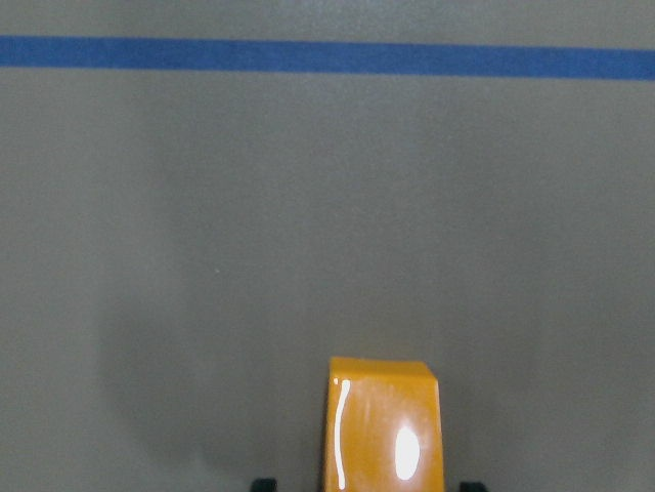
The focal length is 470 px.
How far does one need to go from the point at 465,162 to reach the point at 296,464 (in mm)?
113

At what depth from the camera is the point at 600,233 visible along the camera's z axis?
6.08 inches

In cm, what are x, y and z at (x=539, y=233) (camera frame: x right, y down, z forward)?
(6.9, -0.4, 15.4)

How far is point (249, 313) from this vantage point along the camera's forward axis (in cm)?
15.4

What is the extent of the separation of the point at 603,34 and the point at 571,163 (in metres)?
0.043

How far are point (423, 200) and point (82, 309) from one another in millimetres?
116

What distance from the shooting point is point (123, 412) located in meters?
0.155

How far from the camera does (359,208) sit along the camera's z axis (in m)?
0.154

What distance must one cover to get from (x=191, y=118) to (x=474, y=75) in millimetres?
92

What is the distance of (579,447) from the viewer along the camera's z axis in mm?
156

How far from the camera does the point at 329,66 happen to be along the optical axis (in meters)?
0.153

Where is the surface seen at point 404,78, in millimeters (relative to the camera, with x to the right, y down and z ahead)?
(25, -54, 153)

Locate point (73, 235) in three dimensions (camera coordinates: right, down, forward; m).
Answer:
(-0.083, -0.003, 0.154)

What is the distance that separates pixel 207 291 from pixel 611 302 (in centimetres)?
13.2

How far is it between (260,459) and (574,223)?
12.8cm

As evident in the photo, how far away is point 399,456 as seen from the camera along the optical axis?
12.6 cm

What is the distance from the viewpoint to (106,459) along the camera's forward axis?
0.155 metres

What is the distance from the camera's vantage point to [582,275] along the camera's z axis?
0.508ft
